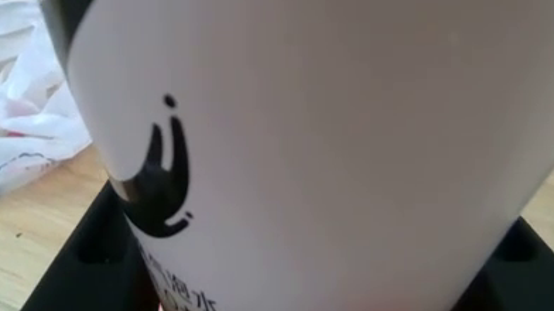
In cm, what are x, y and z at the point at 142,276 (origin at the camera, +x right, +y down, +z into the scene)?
(-2.4, 2.1, 8.1)

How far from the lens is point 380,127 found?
5.0 cm

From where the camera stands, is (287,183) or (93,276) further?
(93,276)

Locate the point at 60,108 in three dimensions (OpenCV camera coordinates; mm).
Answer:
(-210, -46, 435)

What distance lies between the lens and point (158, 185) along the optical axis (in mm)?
60

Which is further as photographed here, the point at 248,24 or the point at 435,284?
the point at 435,284

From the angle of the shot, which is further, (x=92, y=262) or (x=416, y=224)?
(x=92, y=262)

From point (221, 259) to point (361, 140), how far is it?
1.09 inches

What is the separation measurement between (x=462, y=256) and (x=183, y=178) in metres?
0.04

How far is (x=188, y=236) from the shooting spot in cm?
6.4

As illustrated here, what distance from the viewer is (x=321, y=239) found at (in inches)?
2.38

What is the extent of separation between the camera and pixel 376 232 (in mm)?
60

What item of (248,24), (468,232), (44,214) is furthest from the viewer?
(44,214)

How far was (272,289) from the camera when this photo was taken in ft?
0.22

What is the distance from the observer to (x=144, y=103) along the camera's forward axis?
0.05m

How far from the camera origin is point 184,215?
0.06 meters

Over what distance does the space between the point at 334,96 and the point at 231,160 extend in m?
0.01

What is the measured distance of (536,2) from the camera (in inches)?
1.72

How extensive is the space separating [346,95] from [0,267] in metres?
0.35

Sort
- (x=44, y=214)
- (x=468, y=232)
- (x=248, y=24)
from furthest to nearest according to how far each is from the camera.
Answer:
1. (x=44, y=214)
2. (x=468, y=232)
3. (x=248, y=24)

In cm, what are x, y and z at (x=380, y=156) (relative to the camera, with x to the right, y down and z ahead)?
(1.2, 0.0, 5.2)

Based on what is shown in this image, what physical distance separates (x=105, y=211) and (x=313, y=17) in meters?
0.07

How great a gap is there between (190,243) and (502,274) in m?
0.05
